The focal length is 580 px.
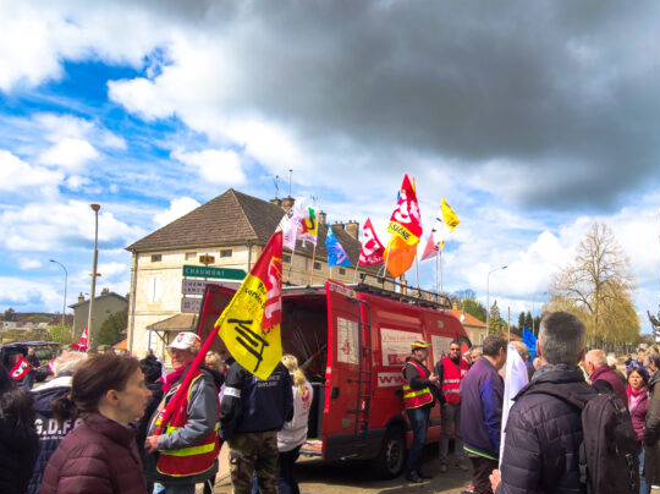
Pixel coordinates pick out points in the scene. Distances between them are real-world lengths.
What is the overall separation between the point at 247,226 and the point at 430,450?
31.3 metres

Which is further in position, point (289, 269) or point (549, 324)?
point (289, 269)

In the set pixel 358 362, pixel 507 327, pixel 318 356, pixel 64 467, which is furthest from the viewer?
pixel 507 327

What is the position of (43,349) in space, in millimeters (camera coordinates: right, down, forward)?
(-12717, 4757, 27953)

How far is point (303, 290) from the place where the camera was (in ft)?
26.1

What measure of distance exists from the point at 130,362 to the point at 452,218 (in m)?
12.9

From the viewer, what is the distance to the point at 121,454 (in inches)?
89.1

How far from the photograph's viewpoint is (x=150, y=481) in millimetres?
4701

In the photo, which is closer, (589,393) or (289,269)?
(589,393)

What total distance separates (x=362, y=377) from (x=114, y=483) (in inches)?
216

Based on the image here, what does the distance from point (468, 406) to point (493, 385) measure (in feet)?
0.98

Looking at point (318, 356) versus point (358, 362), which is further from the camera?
point (318, 356)

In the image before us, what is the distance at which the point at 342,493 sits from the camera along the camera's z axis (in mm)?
7398

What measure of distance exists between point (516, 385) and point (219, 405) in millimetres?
2748

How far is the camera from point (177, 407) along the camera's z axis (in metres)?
4.66

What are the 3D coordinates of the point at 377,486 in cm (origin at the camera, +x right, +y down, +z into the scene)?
(68, 334, 778)

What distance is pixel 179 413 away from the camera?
4674 millimetres

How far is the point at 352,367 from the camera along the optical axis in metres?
7.36

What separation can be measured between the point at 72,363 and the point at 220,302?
2440 mm

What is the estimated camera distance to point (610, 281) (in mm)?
43115

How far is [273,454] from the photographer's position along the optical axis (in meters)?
5.24

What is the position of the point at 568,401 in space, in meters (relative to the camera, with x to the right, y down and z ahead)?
(1.08, 0.70, 2.43)

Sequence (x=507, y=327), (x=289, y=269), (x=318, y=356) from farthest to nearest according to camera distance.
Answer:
(x=507, y=327) > (x=289, y=269) > (x=318, y=356)
